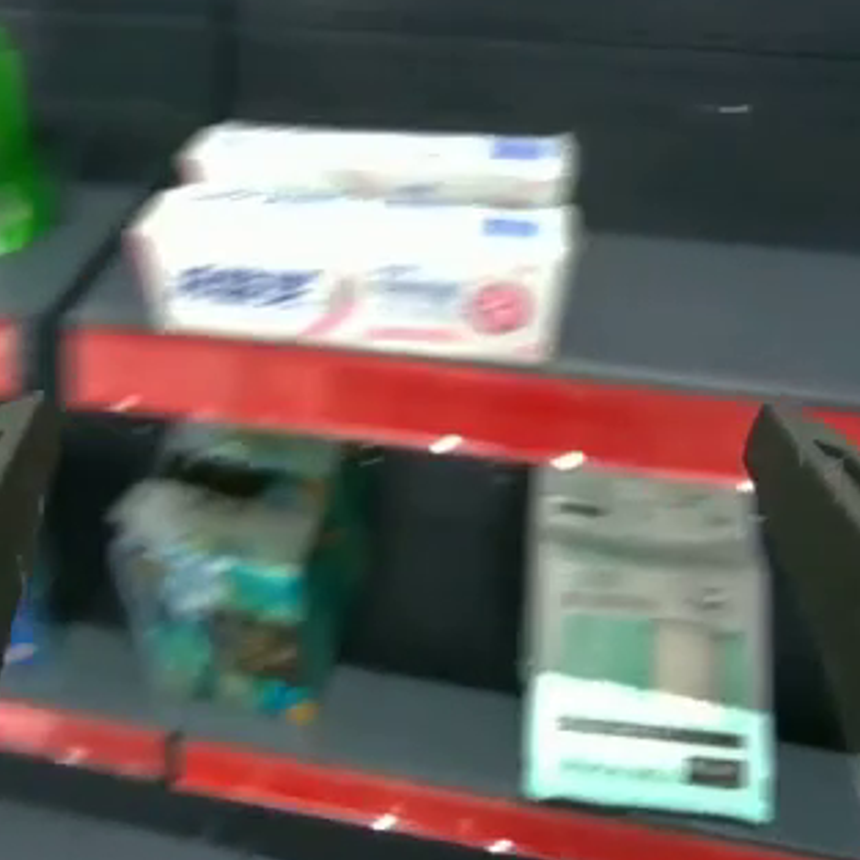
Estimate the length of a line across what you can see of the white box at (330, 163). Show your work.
Physical span ≈ 19.3 cm
Edges: (179, 158), (572, 173)
Apparent span = √((572 − 179)² + (173 − 158)²) = 393 px
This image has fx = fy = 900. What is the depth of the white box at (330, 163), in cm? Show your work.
Distance from the camera = focal length × physical span / apparent span = 900 × 19.3 / 393 = 44.2 cm
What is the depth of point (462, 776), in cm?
65.1
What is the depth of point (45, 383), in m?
0.448
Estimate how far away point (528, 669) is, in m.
0.669
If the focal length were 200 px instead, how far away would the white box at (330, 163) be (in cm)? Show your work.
Distance from the camera = focal length × physical span / apparent span = 200 × 19.3 / 393 = 9.8 cm
